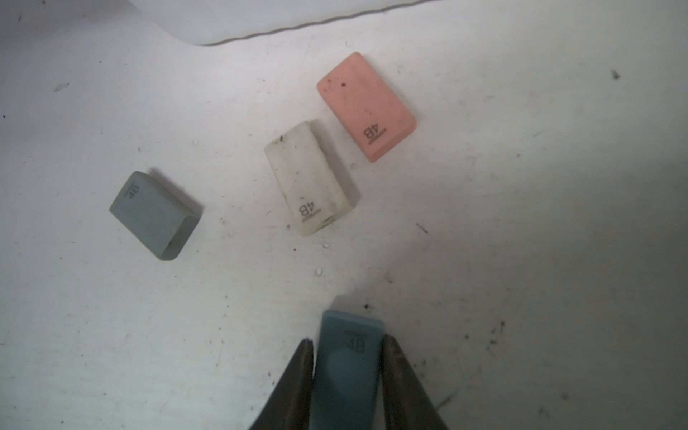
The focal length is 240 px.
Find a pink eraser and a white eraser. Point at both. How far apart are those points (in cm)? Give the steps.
Pink eraser: at (366, 106), depth: about 10.7 cm
White eraser: at (309, 178), depth: about 10.7 cm
Difference across the image: about 3.9 cm
Depth difference = 10.7 - 10.7 = 0.0 cm
Distance = sqrt(difference across the image^2 + depth difference^2) = sqrt(3.9^2 + 0.0^2) = 3.9 cm
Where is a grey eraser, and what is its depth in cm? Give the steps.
Pixel: (156, 216)
Edges: (120, 190), (185, 242)
Size in pixels = sqrt((185 - 120)^2 + (242 - 190)^2) = 83 px
Actual size: about 4.5 cm
Distance from the camera = focal length * actual size / size in pixels = 240 * 4.5 / 83 = 13.0 cm
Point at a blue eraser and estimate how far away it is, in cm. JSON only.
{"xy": [346, 375], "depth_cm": 8.9}
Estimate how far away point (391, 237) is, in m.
0.105
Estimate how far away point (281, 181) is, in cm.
11.0
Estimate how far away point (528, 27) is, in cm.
10.8
